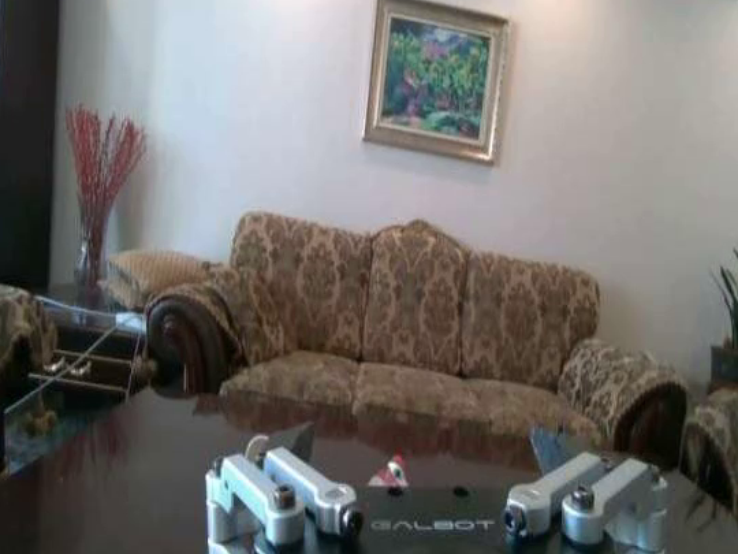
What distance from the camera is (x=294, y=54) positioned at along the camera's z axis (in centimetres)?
278.6

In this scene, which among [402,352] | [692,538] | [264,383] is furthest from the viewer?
[402,352]

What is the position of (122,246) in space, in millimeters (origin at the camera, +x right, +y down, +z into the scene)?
(-1518, -138, 2827)

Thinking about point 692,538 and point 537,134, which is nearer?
point 692,538

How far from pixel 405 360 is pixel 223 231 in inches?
51.05

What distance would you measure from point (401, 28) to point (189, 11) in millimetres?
1287

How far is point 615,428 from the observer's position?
1.839 meters

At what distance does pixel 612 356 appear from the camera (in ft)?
6.915

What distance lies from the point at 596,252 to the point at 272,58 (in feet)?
7.387

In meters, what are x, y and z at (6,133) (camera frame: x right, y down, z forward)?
(-1.907, -0.565, 2.459)

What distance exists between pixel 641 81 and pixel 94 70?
341.2 cm

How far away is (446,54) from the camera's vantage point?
9.071 feet

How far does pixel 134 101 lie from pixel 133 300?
1.103 m

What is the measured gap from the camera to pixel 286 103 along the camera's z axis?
9.195 ft

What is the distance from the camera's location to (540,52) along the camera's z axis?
9.098 feet

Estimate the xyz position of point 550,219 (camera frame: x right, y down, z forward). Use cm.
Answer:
(117.2, -27.8, 280.9)

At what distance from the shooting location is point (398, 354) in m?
2.438

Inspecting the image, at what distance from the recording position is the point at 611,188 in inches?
109.99

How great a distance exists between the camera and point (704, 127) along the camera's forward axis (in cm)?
276.5

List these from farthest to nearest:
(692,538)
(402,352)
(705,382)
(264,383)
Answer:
(705,382)
(402,352)
(264,383)
(692,538)

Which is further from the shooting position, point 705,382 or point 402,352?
point 705,382

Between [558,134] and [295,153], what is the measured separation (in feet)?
5.482

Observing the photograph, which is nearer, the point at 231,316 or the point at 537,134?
the point at 231,316
